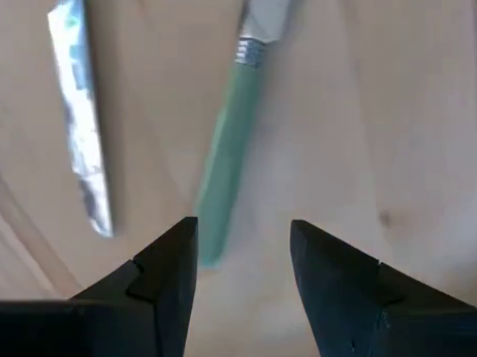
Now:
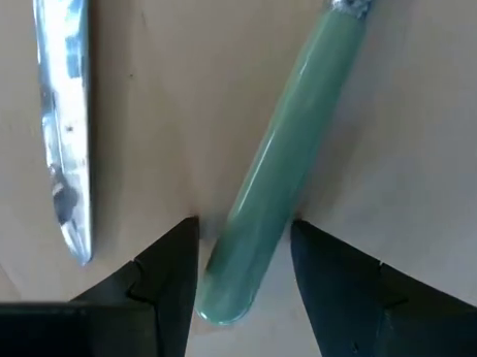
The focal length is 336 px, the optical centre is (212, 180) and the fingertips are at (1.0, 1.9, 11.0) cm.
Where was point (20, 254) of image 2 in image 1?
[65, 240]
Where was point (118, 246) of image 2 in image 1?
[130, 226]
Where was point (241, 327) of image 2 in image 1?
[223, 274]
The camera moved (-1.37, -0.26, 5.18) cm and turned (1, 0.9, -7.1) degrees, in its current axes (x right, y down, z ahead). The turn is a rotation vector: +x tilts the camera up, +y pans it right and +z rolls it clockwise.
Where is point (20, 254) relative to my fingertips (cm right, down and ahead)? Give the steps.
Match in image 1: (65, 240)
Lens distortion: small
Corrected for the turn = (65, 240) rotated by (-1, -0.9, 7.1) degrees = (52, 227)
Disparity in x = 52 - 20 = 32 px
Pixels from centre = 52 - 212 = -160 px
Depth = (focal length × move right - pixels from centre × move ahead) / disparity = (336 × (-1.37) - (-160) × 5.18) / 32 = (-460.32 - (-828.8)) / 32 = 368.48 / 32 = 11.5 cm
Right of the camera = (x - centre x) × depth / focal length = (20 - 212) × 11.5 / 336 = -6.6 cm
Down from the camera = (y - centre y) × depth / focal length = (254 - 180) × 11.5 / 336 = 2.5 cm
Offset = (right, down, depth) - fingertips = (-6.6, 2.5, 11.5) - (1.0, 1.9, 11.0) = (-7.6, 0.6, 0.5) cm
Between the fingers? no
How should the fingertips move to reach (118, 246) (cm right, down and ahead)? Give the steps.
Match in image 1: (130, 226)
Lens distortion: small
Corrected for the turn = (130, 226) rotated by (-1, -0.9, 7.1) degrees = (119, 221)
Disparity in y = 221 - 246 = -25 px
Pixels from centre = 221 - 180 = 41 px
Depth = (focal length × move down - pixels from centre × move ahead) / disparity = (336 × (-0.26) - 41 × 5.18) / (-25) = (-87.36 - 212.38) / (-25) = -299.74 / (-25) = 12.0 cm
Right of the camera = (x - centre x) × depth / focal length = (118 - 212) × 12.0 / 336 = -3.4 cm
Down from the camera = (y - centre y) × depth / focal length = (246 - 180) × 12.0 / 336 = 2.4 cm
Offset = (right, down, depth) - fingertips = (-3.4, 2.4, 12.0) - (1.0, 1.9, 11.0) = (-4.4, 0.5, 1.0) cm
Between the fingers? maybe
